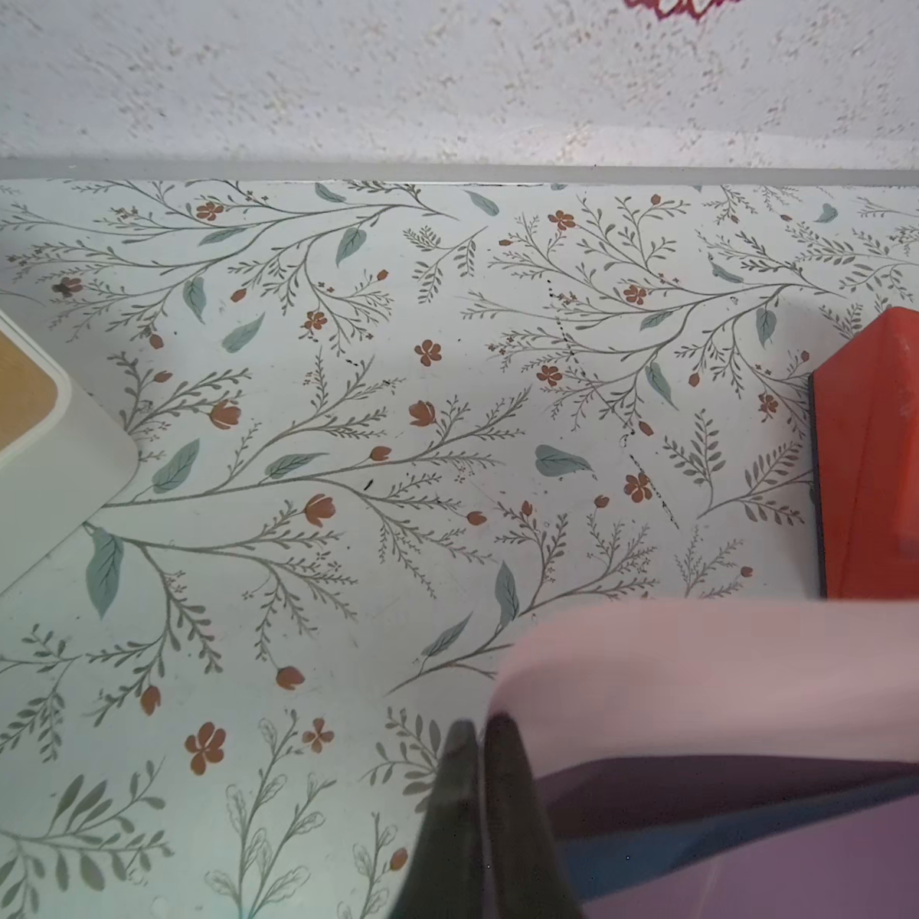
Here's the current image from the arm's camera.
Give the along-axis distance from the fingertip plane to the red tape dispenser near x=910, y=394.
~17.3 cm
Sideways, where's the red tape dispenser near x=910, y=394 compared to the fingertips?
20.3 cm to the right
